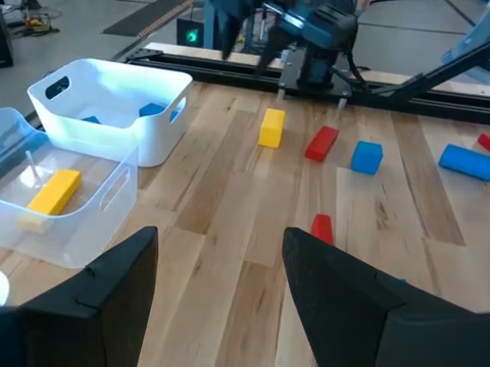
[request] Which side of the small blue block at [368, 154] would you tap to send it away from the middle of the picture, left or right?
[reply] left
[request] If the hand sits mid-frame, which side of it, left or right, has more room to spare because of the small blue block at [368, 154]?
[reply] left
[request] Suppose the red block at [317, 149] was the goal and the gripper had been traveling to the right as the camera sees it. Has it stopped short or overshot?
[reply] stopped short
